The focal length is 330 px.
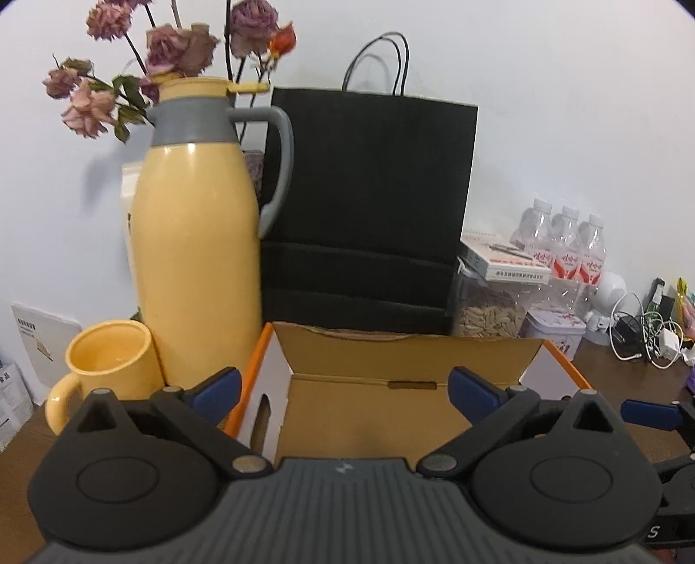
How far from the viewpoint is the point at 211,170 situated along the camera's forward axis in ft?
0.84

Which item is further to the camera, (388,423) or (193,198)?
(388,423)

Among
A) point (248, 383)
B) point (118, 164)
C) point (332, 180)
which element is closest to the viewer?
point (248, 383)

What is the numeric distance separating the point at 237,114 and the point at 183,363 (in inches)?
9.79

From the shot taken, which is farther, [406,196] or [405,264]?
[405,264]

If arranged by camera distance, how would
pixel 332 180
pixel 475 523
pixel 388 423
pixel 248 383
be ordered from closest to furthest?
pixel 475 523
pixel 248 383
pixel 388 423
pixel 332 180

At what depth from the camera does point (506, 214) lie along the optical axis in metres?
0.48

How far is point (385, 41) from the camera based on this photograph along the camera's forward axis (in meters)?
0.38

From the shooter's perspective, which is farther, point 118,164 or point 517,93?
point 118,164

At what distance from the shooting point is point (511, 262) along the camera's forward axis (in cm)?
35.0

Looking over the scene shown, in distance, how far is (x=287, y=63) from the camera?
406mm

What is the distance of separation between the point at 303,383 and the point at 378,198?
0.23 metres

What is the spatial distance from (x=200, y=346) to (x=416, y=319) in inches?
10.76

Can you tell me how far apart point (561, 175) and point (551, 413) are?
20.79 inches

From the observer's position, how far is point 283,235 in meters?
0.41

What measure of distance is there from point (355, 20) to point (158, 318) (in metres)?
0.49

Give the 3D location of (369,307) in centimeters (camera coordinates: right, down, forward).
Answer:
(3.2, 2.3, 42.9)

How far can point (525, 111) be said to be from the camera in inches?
16.07

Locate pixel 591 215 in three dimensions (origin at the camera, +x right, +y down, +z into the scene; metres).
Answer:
(0.434, -0.131, 0.440)

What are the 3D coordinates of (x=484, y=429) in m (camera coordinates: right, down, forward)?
(0.037, 0.037, 0.074)

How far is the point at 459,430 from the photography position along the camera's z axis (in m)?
0.30

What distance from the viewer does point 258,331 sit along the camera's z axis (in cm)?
35.1

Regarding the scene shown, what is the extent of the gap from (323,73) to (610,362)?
678mm
